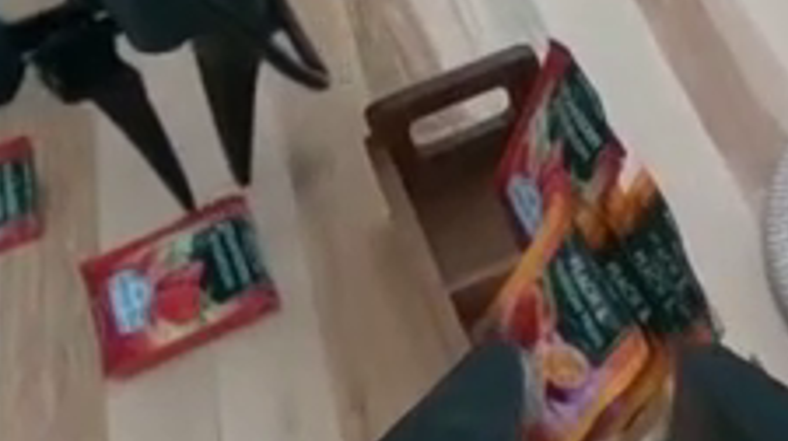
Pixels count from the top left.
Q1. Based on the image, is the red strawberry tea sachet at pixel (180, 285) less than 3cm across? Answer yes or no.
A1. No.

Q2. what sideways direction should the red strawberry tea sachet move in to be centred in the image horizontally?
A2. right

